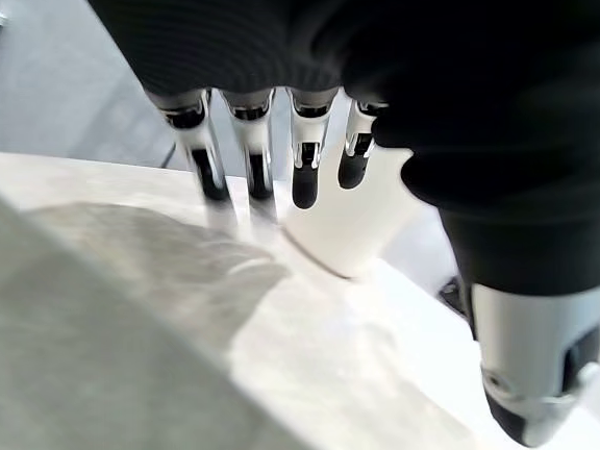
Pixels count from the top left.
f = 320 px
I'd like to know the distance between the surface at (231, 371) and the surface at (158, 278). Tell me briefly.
Close to 3.5 centimeters.

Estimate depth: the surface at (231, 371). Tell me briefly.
Estimated at 7.6 centimeters.

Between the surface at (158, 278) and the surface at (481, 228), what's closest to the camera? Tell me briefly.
The surface at (481, 228) sits closer.

